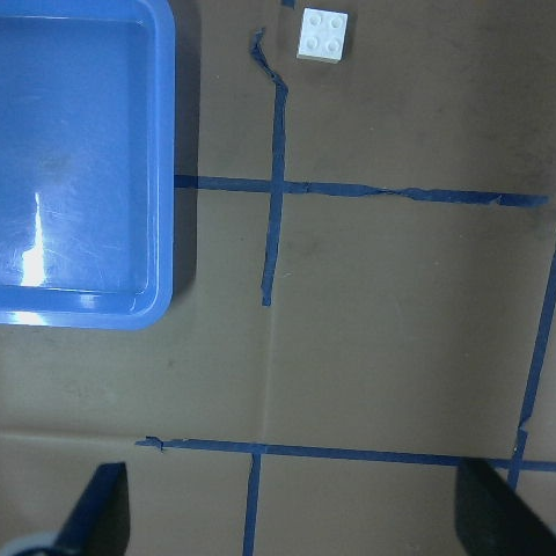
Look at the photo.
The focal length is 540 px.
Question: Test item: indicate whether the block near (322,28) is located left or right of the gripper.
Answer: right

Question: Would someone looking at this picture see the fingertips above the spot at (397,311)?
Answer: no

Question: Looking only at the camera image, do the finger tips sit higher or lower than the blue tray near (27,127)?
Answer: lower

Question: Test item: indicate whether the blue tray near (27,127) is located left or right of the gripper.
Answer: left

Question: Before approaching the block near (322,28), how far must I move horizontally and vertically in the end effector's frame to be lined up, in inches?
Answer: right: 1.6; up: 8.5

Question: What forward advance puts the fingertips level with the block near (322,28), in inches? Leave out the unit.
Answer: 9.7

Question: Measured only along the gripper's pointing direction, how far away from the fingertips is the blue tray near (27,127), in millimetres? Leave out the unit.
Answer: 283

